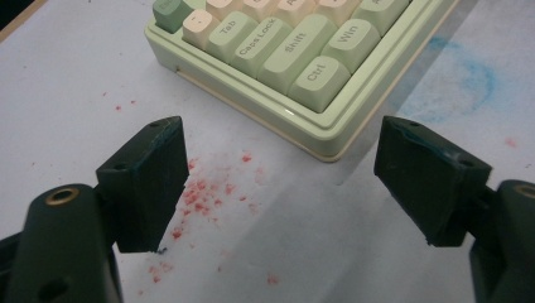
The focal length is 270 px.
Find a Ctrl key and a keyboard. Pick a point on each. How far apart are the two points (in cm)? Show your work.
Ctrl key: at (323, 77), depth: about 11.2 cm
Keyboard: at (303, 61), depth: about 12.1 cm
Offset in the image plane: about 1.2 cm
Depth offset = 12.1 - 11.2 = 0.9 cm
Straight-line distance = sqrt(offset in the image plane^2 + depth offset^2) = sqrt(1.2^2 + 0.9^2) = 1.5 cm
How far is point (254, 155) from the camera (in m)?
0.140
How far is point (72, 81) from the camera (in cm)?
22.1
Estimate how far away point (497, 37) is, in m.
0.127
